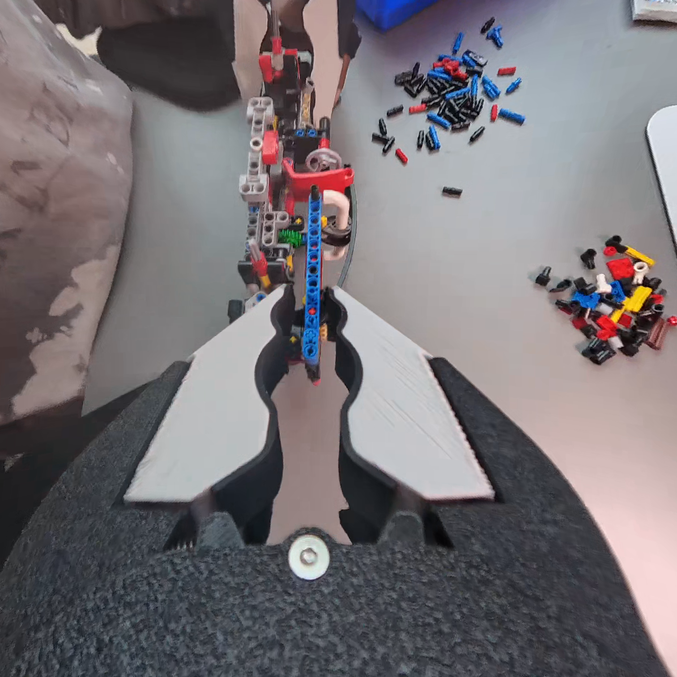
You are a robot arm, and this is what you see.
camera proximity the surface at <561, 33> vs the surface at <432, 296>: The surface at <432, 296>
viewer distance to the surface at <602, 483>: 0.267 meters
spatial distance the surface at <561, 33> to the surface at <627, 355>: 0.322 meters
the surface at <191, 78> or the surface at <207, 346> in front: The surface at <207, 346>
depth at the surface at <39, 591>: 0.050 meters
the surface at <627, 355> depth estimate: 0.288 meters
